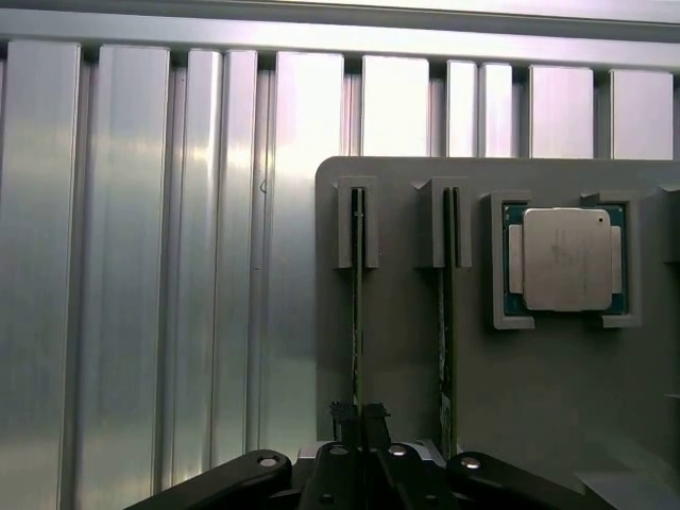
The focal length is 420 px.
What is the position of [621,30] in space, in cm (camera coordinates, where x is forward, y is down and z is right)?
(20.2, -11.2, 13.7)

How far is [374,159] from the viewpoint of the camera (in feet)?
0.612

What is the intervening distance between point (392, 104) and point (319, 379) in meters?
0.129

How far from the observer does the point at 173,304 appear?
0.611 ft

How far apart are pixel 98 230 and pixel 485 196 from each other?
173 mm

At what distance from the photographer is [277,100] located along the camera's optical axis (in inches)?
7.49

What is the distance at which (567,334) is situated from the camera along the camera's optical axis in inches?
7.27

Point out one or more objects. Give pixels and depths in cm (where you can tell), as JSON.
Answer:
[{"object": "grey holder", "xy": [404, 352], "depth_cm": 18.1}, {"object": "processor", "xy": [565, 258], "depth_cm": 17.3}, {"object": "ribbed metal counter", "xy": [160, 267], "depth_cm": 18.5}, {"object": "ram", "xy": [358, 320]}]

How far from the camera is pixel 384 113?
192mm

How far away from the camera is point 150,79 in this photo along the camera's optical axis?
0.188 metres

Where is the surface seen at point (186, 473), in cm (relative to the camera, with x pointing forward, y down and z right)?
(18.3, 9.4, -6.7)

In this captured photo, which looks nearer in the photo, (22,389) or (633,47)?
(22,389)

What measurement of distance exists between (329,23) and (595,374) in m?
0.201

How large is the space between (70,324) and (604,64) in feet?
0.903

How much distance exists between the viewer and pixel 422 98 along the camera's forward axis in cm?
19.4

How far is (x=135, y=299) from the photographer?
184 millimetres
